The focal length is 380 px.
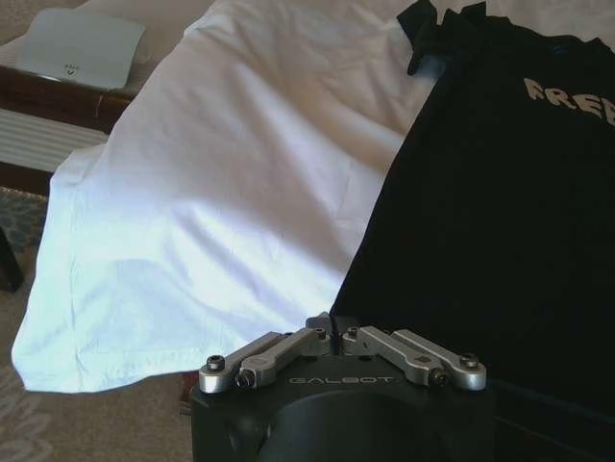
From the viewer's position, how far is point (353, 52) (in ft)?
1.733

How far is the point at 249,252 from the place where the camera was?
0.303 m

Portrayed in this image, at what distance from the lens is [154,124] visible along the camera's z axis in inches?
12.35

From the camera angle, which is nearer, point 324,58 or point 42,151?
point 324,58

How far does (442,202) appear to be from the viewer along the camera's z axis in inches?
12.42

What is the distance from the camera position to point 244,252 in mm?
303

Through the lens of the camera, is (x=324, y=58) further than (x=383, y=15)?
No

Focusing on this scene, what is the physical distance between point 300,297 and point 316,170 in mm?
115

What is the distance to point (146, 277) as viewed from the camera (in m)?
0.300

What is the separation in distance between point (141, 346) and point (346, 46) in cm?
46.8

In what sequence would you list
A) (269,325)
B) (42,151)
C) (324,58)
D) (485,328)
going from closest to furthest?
1. (485,328)
2. (269,325)
3. (324,58)
4. (42,151)

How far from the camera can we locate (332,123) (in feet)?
1.276

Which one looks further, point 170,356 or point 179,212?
point 170,356

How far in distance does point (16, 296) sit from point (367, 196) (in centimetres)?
96.9

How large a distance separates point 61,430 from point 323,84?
0.859 m

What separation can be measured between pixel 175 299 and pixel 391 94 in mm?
343

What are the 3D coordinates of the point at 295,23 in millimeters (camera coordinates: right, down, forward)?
(-18, -287, 511)

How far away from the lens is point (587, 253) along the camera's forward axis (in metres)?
0.314

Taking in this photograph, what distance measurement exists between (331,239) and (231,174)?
99 millimetres

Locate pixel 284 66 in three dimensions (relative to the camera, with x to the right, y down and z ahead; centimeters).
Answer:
(-2.9, -20.2, 45.3)

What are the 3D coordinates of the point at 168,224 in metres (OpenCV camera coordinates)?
(-0.106, -0.008, 0.287)

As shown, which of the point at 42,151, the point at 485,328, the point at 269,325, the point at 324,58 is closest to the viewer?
the point at 485,328

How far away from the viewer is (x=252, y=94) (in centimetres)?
35.7
